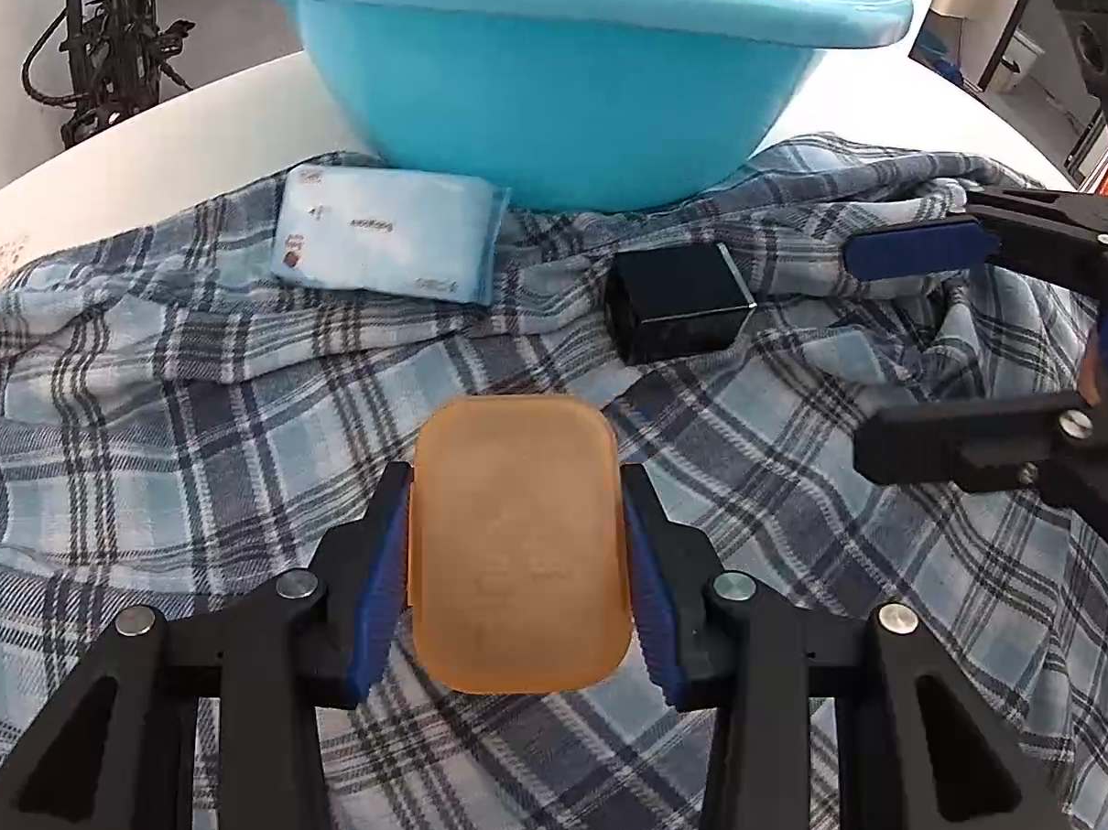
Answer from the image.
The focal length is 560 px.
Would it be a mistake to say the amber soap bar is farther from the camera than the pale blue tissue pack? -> Yes
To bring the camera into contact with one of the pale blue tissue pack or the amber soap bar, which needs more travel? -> The pale blue tissue pack
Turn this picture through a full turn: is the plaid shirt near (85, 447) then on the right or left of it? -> Left
